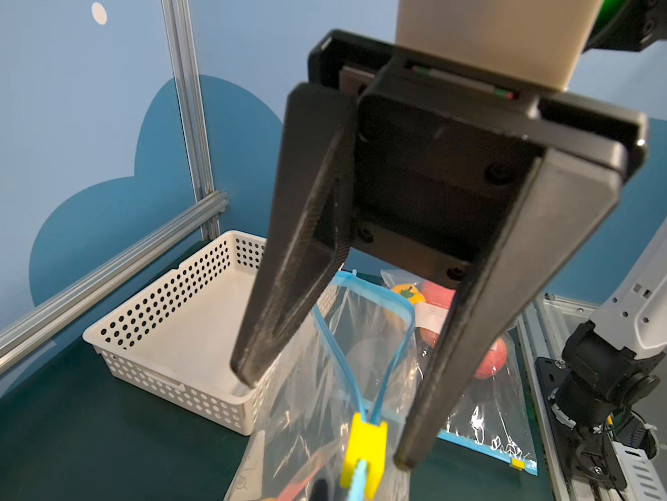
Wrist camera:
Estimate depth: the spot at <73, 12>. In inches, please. 18.4
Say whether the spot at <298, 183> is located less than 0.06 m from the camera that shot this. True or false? False
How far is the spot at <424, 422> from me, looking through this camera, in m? 0.079
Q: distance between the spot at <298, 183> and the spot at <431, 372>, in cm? 5.7
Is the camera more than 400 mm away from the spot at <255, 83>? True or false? True
